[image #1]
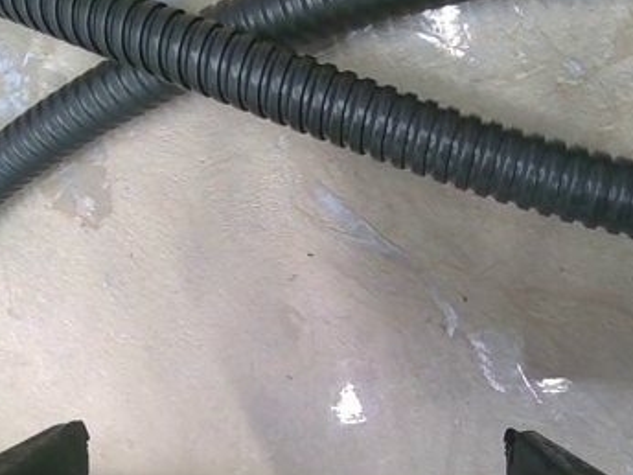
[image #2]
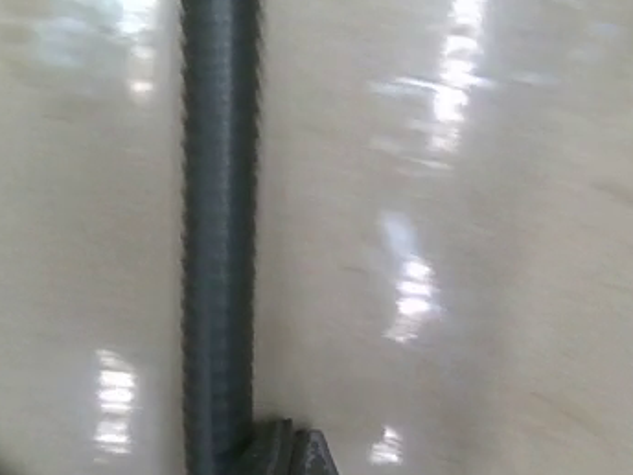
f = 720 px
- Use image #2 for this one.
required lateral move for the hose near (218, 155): Left
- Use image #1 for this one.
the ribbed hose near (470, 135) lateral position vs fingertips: 3 cm right
